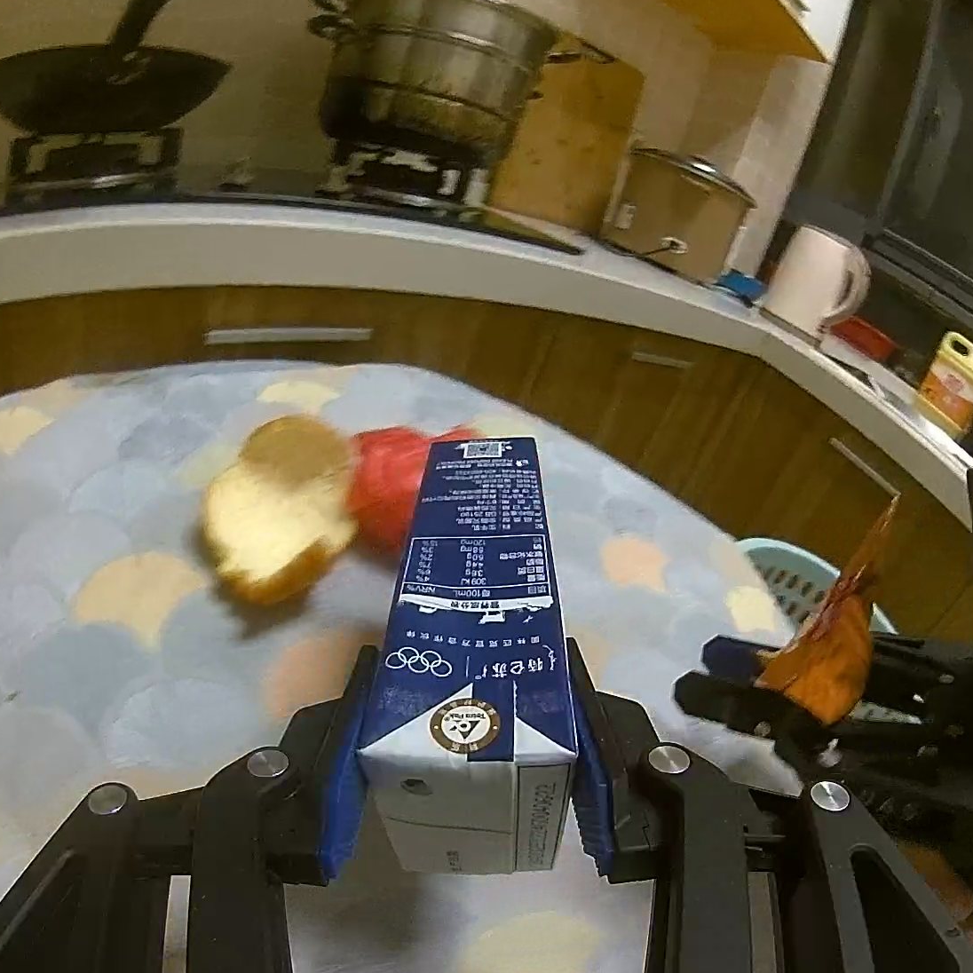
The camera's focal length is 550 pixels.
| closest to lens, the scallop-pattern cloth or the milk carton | milk carton |
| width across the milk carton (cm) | 3 |
